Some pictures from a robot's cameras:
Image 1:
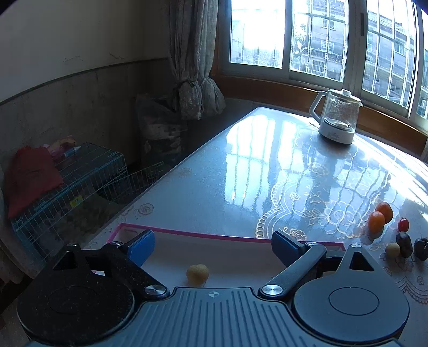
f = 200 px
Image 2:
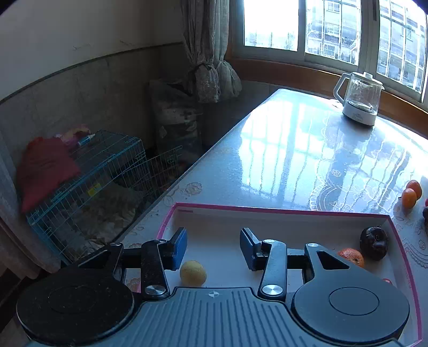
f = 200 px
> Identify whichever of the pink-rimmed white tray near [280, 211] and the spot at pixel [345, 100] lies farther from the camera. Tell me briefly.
Probably the spot at pixel [345, 100].
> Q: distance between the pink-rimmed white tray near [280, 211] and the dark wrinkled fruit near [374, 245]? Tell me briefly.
Roughly 131 millimeters.
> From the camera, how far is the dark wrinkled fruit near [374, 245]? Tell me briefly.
It's roughly 174 millimeters from the lens.
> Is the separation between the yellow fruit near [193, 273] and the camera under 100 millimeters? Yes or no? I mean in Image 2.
no
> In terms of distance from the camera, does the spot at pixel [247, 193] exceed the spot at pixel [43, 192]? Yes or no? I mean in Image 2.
no
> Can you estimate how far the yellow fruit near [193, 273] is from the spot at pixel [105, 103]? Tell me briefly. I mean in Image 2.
~1415 millimeters
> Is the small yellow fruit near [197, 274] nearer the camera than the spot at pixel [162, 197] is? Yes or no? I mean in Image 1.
yes
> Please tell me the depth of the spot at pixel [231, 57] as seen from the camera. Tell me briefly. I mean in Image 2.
I'd say 1193 millimeters.
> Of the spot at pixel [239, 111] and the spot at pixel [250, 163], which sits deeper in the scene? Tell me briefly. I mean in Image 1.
I'd go with the spot at pixel [239, 111].
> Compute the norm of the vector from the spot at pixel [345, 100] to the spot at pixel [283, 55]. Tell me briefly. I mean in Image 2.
approx 759 millimeters
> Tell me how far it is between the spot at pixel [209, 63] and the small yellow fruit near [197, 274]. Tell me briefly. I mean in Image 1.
Somewhere around 1333 millimeters.
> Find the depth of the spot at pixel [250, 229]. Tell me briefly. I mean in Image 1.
Looks like 282 millimeters.
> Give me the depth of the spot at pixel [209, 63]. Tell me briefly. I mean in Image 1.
Roughly 1168 millimeters from the viewpoint.
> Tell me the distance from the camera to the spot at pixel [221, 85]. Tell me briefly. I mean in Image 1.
Maybe 1267 millimeters.
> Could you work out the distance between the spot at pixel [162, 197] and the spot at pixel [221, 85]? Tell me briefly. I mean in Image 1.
I get 1180 millimeters.
